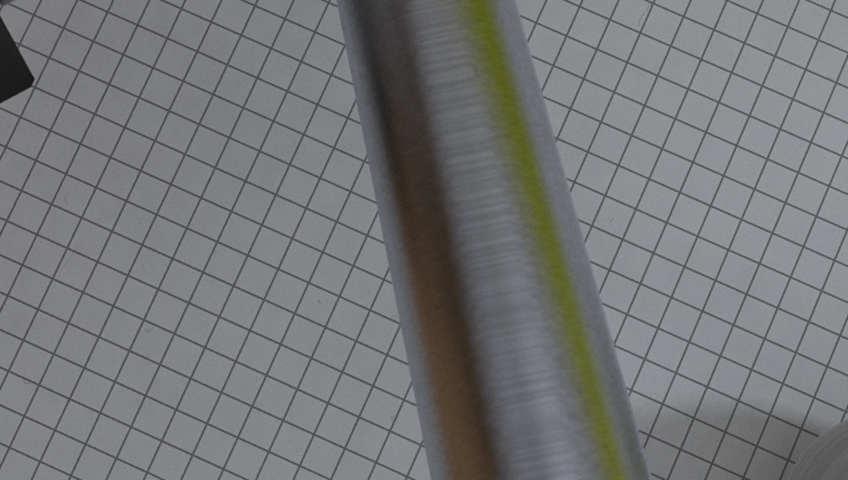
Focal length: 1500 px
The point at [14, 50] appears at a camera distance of 370 millimeters.
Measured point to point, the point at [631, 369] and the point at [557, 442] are 227 millimeters apart.
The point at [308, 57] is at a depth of 498 millimeters.
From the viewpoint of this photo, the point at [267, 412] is 485 millimeters away.
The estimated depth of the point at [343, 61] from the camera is 498 millimeters.
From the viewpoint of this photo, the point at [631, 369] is 487 millimeters away.
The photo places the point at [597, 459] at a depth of 264 millimeters.
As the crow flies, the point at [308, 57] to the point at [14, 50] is 143 millimeters.
